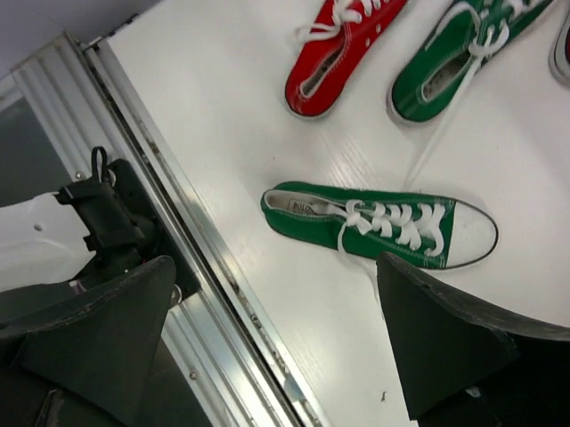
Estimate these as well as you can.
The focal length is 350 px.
From where this photo was taken, how far away is the spot at pixel (x=339, y=140)?
[A] 30cm [B] 43cm
B
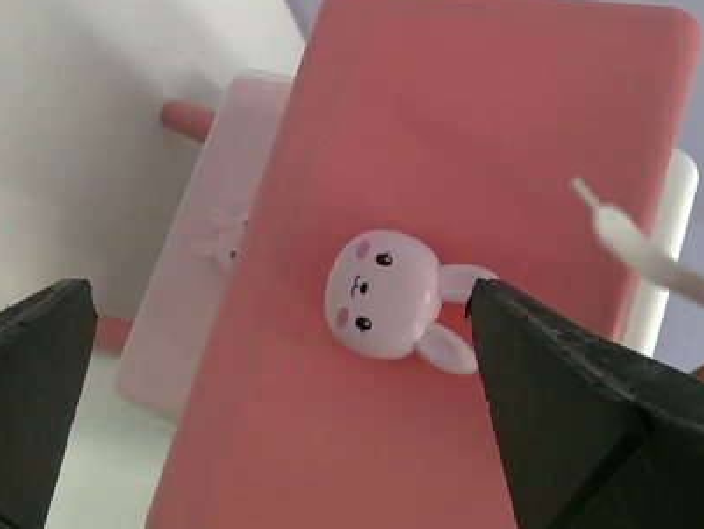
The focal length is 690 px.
From where this photo was taken, how far away is the spot at pixel (x=402, y=4)?
[A] 33cm [B] 23cm
A
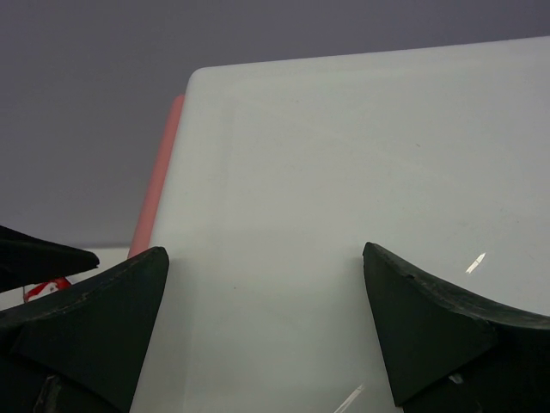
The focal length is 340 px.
From where this photo was taken, how far away is the spot at pixel (x=9, y=138)?
[A] 52cm [B] 30cm
A
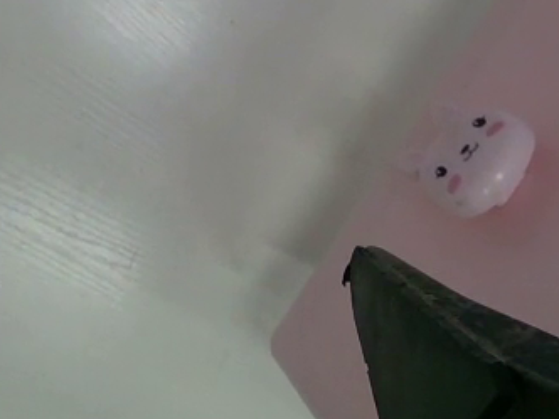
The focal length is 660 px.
From where this photo was taken, how far away is the spot at pixel (x=113, y=118)?
[A] 36cm [B] 20cm [C] 65cm
A
